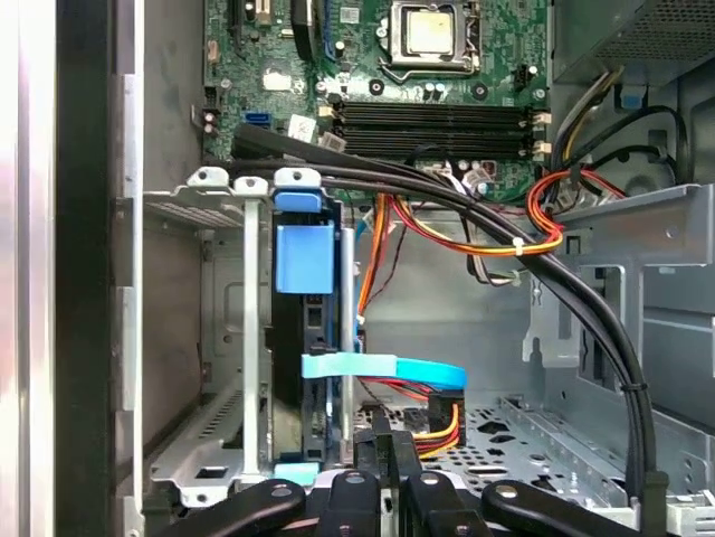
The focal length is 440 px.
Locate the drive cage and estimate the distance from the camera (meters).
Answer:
(223, 335), 0.319 meters

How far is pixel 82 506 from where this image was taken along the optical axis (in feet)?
0.491

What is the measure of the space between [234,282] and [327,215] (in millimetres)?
165

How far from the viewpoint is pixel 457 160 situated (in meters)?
0.308

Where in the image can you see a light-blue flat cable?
[385, 367]

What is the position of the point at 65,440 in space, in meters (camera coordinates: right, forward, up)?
(-0.100, 0.149, -0.057)

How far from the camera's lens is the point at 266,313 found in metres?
0.176

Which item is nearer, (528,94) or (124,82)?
(124,82)

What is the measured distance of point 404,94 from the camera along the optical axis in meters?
0.312

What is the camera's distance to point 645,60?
294 millimetres

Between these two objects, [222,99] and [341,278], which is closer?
[341,278]

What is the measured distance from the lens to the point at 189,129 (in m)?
0.278

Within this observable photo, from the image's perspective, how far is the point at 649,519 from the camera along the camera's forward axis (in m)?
0.168

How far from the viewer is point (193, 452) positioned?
0.196 metres

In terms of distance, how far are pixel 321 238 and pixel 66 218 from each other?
0.088m

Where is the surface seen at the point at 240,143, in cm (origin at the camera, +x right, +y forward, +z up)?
(-6.8, 25.5, 7.5)

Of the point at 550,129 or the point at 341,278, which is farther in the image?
the point at 550,129

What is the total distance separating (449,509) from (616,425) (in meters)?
0.194
